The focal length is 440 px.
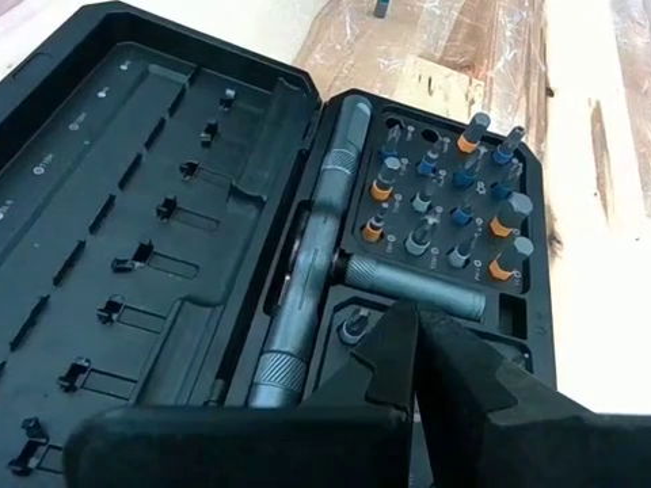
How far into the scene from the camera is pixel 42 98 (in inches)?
5.85

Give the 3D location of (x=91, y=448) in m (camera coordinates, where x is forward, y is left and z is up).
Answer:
(0.037, 0.019, -0.017)

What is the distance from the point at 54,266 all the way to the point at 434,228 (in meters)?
0.110

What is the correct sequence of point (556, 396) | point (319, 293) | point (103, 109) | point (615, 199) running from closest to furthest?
point (556, 396) < point (319, 293) < point (103, 109) < point (615, 199)

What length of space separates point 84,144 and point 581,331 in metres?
0.184

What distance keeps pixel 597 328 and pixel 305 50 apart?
0.177m

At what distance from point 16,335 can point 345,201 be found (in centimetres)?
9.5

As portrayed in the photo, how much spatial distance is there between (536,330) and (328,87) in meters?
0.137

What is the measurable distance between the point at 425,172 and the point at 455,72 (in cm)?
10.5

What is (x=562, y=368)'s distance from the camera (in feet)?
0.480

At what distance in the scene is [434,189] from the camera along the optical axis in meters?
0.149

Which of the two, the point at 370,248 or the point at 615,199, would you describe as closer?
the point at 370,248

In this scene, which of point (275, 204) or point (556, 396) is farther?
point (275, 204)

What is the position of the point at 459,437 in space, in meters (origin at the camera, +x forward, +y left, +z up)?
(0.065, -0.020, -0.029)

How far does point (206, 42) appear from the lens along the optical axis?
170mm

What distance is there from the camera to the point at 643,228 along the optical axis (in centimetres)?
19.1

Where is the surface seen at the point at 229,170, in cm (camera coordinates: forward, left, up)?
(14.9, 3.1, 2.5)

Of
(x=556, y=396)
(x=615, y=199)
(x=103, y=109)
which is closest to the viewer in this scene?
(x=556, y=396)

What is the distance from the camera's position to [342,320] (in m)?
0.118

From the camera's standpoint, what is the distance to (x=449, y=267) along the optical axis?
0.437ft

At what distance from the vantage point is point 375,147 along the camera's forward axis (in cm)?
15.6

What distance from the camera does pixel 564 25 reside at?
0.279 metres

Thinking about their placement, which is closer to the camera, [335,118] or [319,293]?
[319,293]
